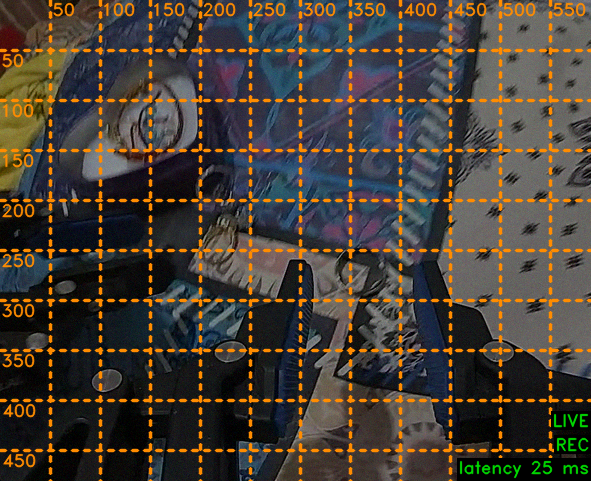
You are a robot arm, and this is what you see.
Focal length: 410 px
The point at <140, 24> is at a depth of 299 mm.
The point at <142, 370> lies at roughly 177 mm from the camera.
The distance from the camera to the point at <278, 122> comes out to 226 mm.
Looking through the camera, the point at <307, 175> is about 209 mm away.
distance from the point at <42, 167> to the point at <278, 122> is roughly 210 mm
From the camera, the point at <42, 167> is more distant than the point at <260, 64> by 47 mm.
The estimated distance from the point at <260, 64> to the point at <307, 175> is 88 mm.
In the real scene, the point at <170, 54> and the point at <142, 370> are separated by 230 mm, point to point.
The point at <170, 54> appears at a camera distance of 285 mm.
